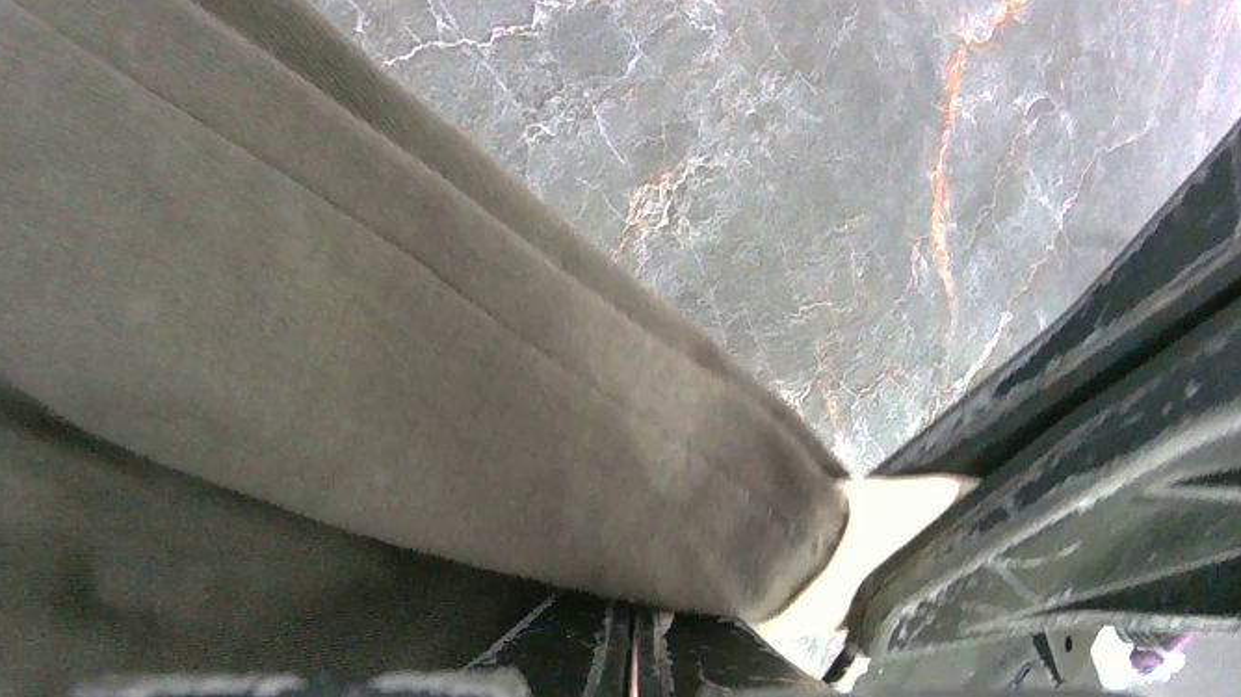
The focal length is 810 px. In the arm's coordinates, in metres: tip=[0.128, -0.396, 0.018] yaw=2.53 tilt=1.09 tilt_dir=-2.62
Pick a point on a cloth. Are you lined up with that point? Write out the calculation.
Cloth: pixel (253, 359)
Spot straight below the gripper: (635, 531)
Error right in the image ~ -0.063 m
Error up in the image ~ 0.028 m
Image right, in the arm's axes = (cos(yaw), sin(yaw)) = (cos(2.53), sin(2.53)) = (-0.819, 0.574)
Image up, in the arm's axes = (-sin(yaw), cos(yaw)) = (-0.574, -0.819)
Move = error right * image right + error up * image up = -0.063 * (-0.819, 0.574) + 0.028 * (-0.574, -0.819) = (0.036, -0.059) m
Target = tip + move = (0.128, -0.396) + (0.036, -0.059) = (0.164, -0.455) m
Distance to move = sqrt(0.036**2 + (-0.059)**2) = 0.069 m
Lined up (within 0.02 m)? 0.069 >= 0.02, so no
